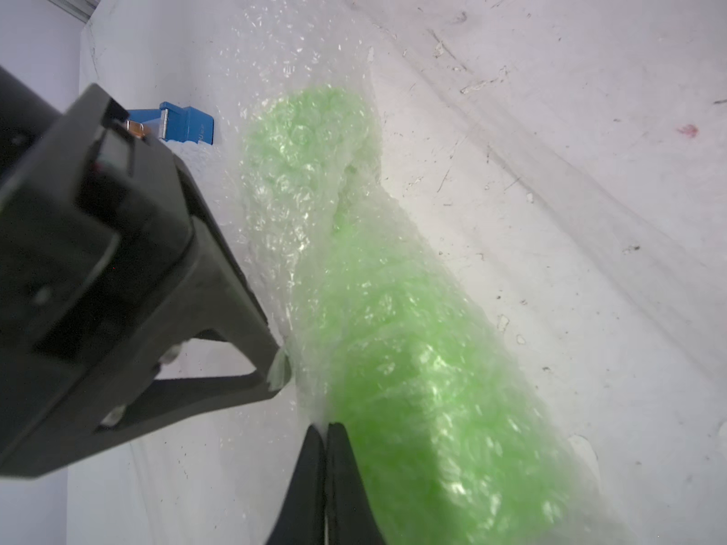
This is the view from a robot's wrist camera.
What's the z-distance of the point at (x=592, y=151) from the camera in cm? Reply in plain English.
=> The depth of the point at (x=592, y=151) is 14.5cm.
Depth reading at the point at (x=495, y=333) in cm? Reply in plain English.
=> The distance between the lens and the point at (x=495, y=333) is 15.6cm.
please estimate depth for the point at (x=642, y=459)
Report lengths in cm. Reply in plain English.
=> From the lens, the point at (x=642, y=459) is about 13.0cm away.
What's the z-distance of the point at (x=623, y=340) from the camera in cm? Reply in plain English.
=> The camera is separated from the point at (x=623, y=340) by 13.5cm.
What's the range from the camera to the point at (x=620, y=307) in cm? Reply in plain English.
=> Looking through the camera, the point at (x=620, y=307) is about 13.6cm away.
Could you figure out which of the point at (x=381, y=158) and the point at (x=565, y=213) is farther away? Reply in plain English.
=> Comparing how far the point at (x=381, y=158) and the point at (x=565, y=213) are from the camera, the farther is the point at (x=381, y=158).
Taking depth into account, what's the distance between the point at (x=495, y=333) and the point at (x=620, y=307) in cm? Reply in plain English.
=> The straight-line distance between the point at (x=495, y=333) and the point at (x=620, y=307) is 4.7cm.
